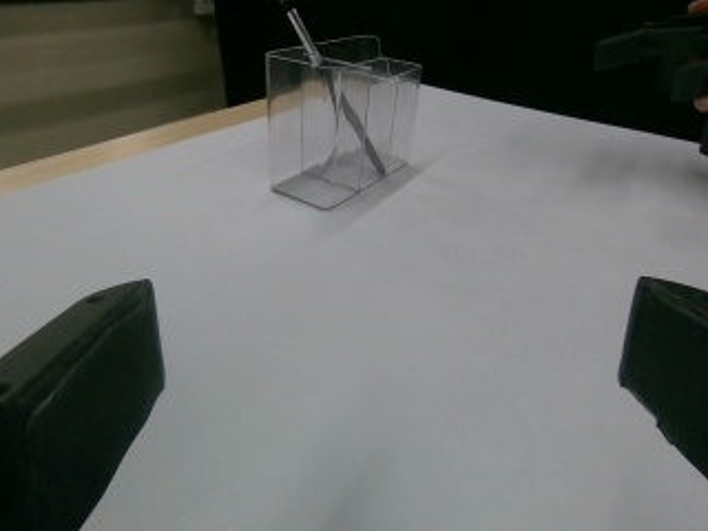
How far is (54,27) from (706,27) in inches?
61.90

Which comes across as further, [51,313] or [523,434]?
[51,313]

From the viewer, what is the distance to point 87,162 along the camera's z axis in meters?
0.438

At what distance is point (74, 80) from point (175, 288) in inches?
59.84

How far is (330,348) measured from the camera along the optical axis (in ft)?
0.764

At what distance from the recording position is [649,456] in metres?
0.197

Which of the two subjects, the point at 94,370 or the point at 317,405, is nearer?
the point at 94,370

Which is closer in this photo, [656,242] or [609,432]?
[609,432]

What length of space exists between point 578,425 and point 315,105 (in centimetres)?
23.7

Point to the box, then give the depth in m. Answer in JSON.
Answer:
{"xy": [302, 122], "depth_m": 0.323}

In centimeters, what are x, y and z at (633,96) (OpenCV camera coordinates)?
(45.9, -27.8, 79.2)

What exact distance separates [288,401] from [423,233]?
0.170m

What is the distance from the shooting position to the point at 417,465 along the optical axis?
0.184 m

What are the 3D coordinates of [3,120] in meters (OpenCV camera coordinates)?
(-0.987, -0.408, 1.318)

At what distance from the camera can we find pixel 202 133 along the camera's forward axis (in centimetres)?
50.8

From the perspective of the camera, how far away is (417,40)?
3.352 ft

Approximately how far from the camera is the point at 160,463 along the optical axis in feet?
0.575

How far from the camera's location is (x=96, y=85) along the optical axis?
1507 millimetres
